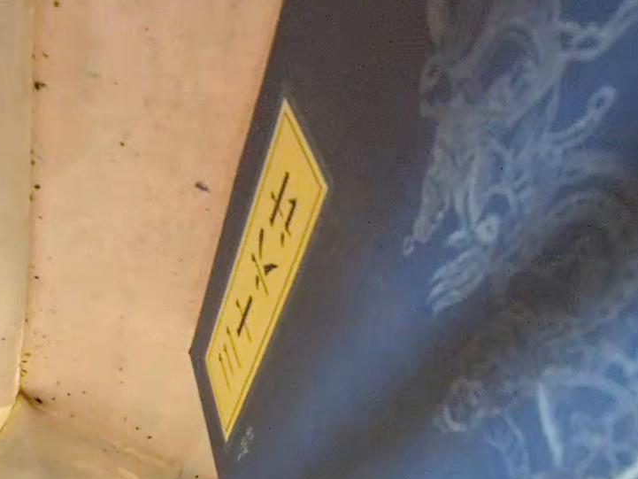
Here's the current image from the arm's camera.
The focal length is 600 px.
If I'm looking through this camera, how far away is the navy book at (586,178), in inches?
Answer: About 2.7 in
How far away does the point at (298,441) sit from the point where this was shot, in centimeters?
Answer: About 13.0 cm
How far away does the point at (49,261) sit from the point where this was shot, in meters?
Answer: About 0.188 m
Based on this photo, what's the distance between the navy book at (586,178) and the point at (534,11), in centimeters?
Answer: About 2.2 cm
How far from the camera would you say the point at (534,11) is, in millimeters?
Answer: About 76 mm
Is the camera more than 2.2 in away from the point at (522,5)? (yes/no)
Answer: Yes
